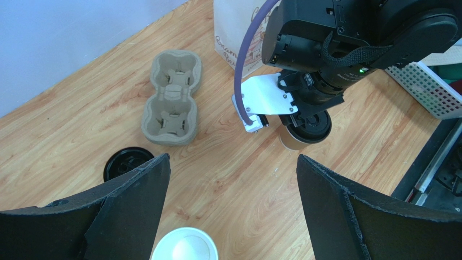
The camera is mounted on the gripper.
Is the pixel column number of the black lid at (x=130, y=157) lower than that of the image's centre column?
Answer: yes
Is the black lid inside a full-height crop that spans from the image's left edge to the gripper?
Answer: yes
